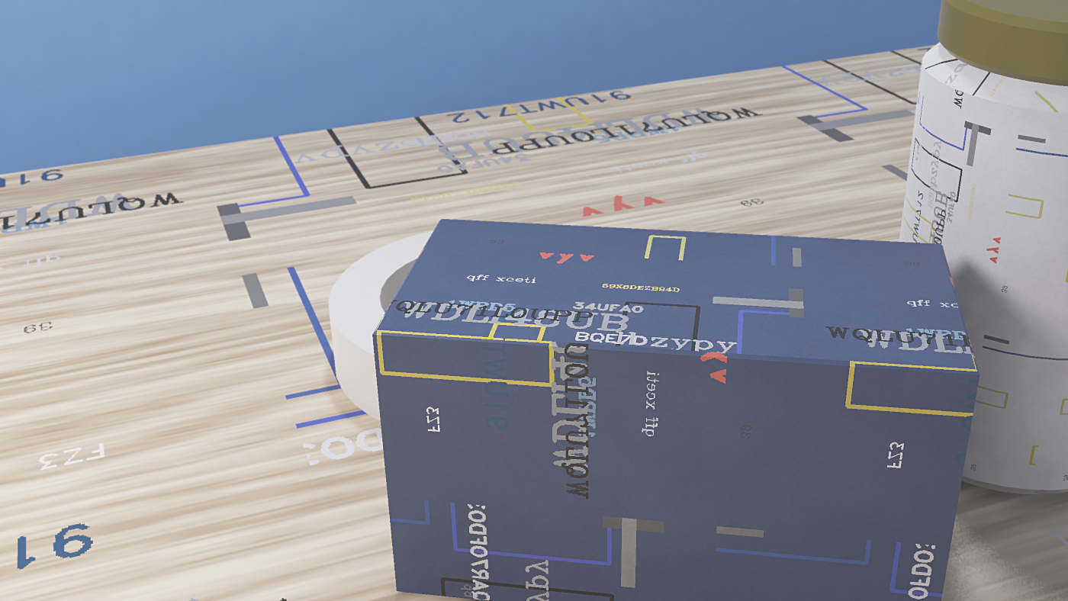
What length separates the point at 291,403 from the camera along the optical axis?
39.5 centimetres

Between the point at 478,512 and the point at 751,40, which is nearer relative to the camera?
the point at 478,512

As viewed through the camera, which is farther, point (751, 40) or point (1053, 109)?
point (751, 40)

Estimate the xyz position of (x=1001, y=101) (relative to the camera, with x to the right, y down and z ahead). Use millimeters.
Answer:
(113, -48, 296)

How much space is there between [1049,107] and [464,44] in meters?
0.486

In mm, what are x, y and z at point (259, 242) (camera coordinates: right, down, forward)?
(-113, -24, 505)

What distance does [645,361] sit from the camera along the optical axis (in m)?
0.269

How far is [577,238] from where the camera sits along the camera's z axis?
0.320 meters

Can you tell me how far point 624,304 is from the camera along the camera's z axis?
11.27 inches

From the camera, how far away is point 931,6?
2.759 feet

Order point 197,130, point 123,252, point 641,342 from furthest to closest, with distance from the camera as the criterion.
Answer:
1. point 197,130
2. point 123,252
3. point 641,342

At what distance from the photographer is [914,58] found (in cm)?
71.5

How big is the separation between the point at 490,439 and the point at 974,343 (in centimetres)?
13.4

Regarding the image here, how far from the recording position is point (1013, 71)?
0.965ft

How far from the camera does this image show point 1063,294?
1.012 feet

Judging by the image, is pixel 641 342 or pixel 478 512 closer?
pixel 641 342

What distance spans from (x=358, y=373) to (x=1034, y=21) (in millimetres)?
216

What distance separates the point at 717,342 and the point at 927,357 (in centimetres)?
4.4

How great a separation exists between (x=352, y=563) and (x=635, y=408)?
9.7 cm

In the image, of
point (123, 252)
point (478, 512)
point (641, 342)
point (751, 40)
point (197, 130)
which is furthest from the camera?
point (751, 40)

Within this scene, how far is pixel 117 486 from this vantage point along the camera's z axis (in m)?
0.356

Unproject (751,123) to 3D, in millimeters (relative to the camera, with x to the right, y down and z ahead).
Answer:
(110, -89, 621)

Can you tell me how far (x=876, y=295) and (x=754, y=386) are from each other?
4.3 cm
